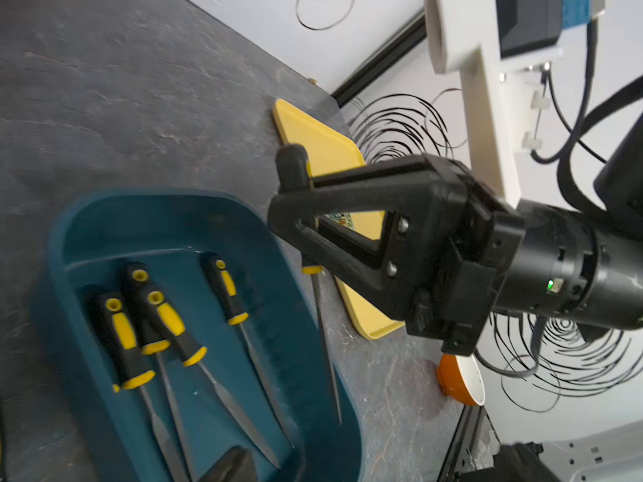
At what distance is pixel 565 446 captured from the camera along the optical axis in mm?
363

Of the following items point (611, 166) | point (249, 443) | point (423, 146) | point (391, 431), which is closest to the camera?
point (611, 166)

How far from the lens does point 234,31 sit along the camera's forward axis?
0.583m

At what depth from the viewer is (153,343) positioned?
0.248 m

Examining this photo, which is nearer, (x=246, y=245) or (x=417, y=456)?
(x=246, y=245)

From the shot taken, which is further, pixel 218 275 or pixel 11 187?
pixel 218 275

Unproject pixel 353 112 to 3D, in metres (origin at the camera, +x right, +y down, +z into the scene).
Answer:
(0.088, -0.305, 0.891)

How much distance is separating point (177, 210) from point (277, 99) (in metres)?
0.383

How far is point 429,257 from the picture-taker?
147 millimetres

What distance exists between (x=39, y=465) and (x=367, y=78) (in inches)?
33.13

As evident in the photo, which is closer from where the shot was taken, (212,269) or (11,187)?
(11,187)

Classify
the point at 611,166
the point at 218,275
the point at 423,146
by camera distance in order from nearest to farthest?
the point at 611,166 → the point at 218,275 → the point at 423,146

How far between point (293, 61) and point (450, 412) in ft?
2.348

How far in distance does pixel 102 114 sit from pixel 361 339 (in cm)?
35.7

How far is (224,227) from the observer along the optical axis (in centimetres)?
30.9

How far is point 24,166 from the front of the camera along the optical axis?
0.261 metres

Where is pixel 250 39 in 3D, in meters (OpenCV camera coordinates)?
(-0.119, -0.332, 0.657)

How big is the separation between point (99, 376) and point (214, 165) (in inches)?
10.61

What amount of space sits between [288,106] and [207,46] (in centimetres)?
12.9

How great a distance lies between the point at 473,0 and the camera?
0.123 meters

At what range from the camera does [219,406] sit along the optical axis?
27.1 cm

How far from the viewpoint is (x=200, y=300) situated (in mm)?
304

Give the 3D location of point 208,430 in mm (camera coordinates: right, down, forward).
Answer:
(-81, 131, 257)
